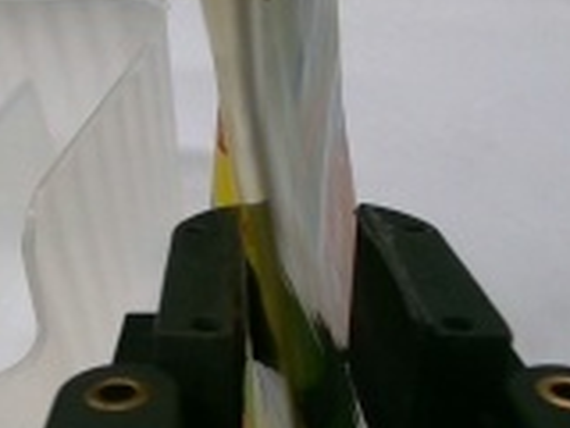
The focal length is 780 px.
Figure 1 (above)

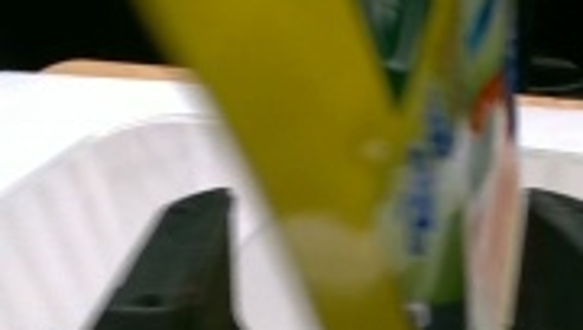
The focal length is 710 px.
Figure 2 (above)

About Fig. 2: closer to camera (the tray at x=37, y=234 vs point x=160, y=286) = Point x=160, y=286.
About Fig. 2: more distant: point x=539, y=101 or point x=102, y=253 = Point x=539, y=101.
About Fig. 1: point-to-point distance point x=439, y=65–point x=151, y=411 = 14 in.
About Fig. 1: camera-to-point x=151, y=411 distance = 3 in.
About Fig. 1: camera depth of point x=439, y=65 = 15 in.
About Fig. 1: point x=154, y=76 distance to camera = 10 in.
